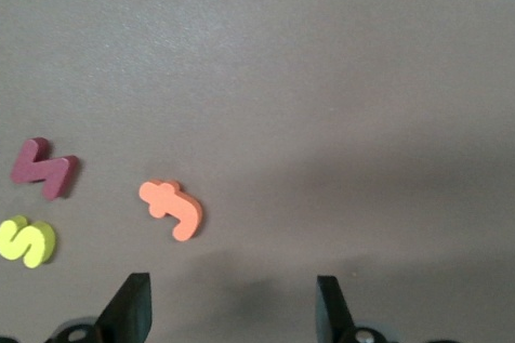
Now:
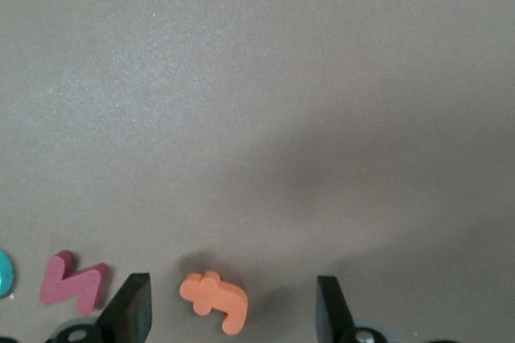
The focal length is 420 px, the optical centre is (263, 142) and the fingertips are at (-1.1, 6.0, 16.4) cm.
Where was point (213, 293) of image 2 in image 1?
[170, 199]
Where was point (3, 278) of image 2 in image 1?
out of view
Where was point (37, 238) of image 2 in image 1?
[17, 121]
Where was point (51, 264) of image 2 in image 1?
[26, 146]
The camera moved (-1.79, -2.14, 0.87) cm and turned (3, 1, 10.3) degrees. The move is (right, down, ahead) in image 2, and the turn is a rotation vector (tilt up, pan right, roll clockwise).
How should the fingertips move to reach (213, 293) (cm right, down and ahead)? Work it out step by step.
Match in image 1: (170, 199)
Lens distortion: small
With the camera's turn undone = (170, 199) rotated by (-3, -1, -10.3) degrees = (175, 238)
Parallax in y = 238 - 293 = -55 px
Pixels from centre = 238 - 142 = 96 px
Depth = (focal length · move down - pixels from centre · move ahead) / parallax = (420 · (-2.14) - 96 · 0.87) / (-55) = (-898.8 - 83.52) / (-55) = -982.32 / (-55) = 17.9 cm
Right of the camera = (x - centre x) · depth / focal length = (213 - 263) · 17.9 / 420 = -2.1 cm
Down from the camera = (y - centre y) · depth / focal length = (293 - 142) · 17.9 / 420 = 6.4 cm
Offset = (right, down, depth) - fingertips = (-2.1, 6.4, 17.9) - (-1.1, 6.0, 16.4) = (-1.0, 0.4, 1.5) cm
Between the fingers? maybe
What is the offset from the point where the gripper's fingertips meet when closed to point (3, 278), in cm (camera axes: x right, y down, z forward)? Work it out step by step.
Match in image 1: out of view, so can't triangulate
Depth by eye ≈ 18.3 cm
Right of the camera ≈ -11.5 cm
Down from the camera ≈ 6.0 cm
Offset = (right, down, depth) - fingertips = (-11.5, 6.0, 18.3) - (-1.1, 6.0, 16.4) = (-10.4, 0.0, 1.9) cm
Between the fingers? no
